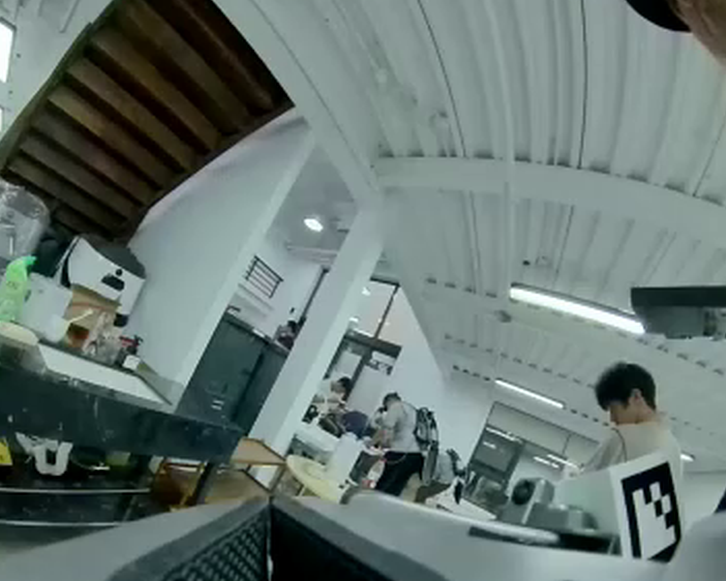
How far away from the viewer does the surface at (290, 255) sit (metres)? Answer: About 4.821 metres from the camera.
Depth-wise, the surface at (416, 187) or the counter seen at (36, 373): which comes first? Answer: Closer: the counter seen at (36, 373)
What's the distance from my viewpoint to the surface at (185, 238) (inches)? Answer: The surface at (185, 238) sits about 81.4 inches away.
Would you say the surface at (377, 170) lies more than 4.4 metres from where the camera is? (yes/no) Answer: no
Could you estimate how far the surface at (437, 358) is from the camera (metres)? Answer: The depth is 5.036 metres.
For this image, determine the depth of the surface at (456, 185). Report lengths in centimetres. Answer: Looks like 223.8 centimetres.
